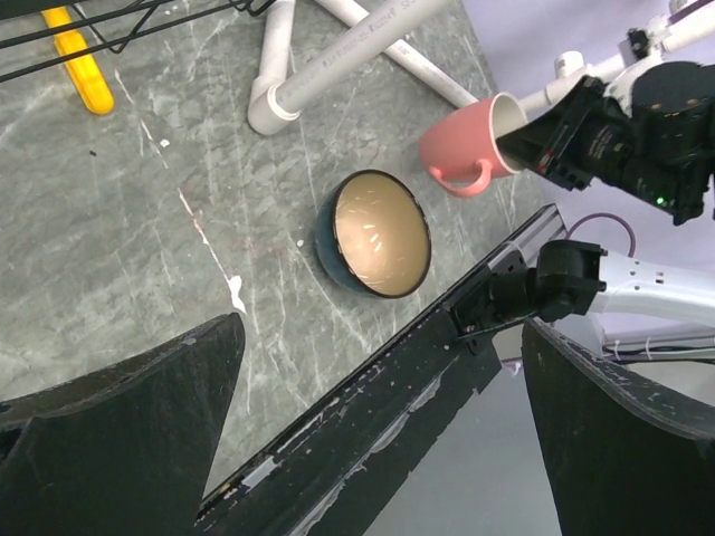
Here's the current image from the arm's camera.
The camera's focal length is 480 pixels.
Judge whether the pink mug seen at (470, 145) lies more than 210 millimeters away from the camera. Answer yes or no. Yes
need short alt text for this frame A robot arm's black gripper at a tilted pink mug near a dark-rimmed bowl on a grey marbled surface, seen from above between two dark gripper fingers.
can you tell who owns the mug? No, the photo doesn't show who the mug belongs to.
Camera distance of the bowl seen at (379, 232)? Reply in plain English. It's about 517 millimeters away.
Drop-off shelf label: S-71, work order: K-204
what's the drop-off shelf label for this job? The drop-off shelf label is S-71.
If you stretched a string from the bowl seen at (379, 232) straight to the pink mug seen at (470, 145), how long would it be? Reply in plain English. The distance is about 130 millimeters.
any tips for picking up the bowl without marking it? Grip it gently by the rim with light force and keep it level as you lift.
